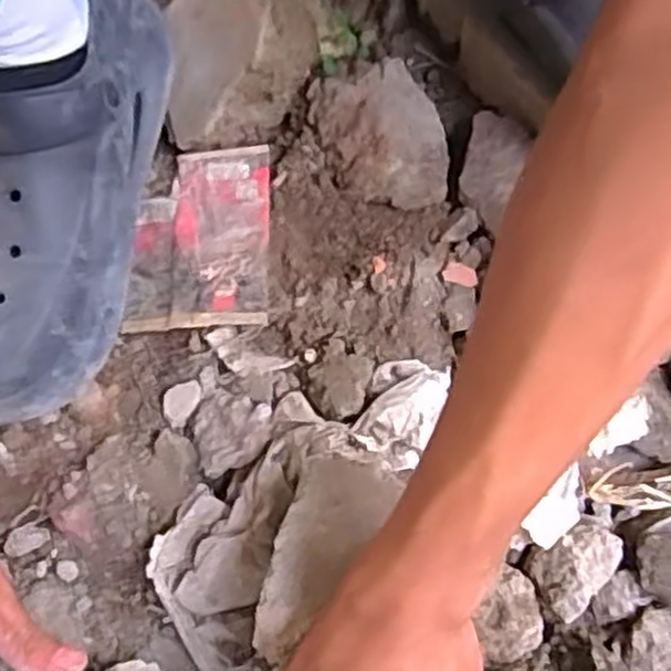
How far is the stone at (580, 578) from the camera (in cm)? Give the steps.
Edges: (539, 594), (622, 541)
Real size ≈ 5.3 cm
Apparent size = √((622 − 539)² + (594 − 541)²) = 98 px
Focal length ≈ 840 px
Distance from the camera = focal length × real size ÷ apparent size = 840 × 5.3 ÷ 98 = 45.4 cm
